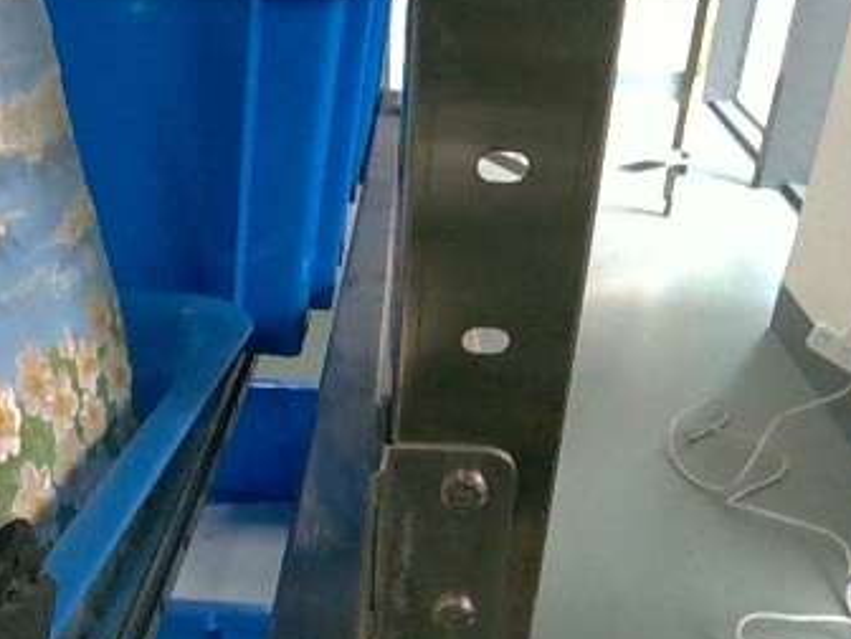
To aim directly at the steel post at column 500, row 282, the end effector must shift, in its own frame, down.
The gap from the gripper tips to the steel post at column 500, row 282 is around 6.5 inches.
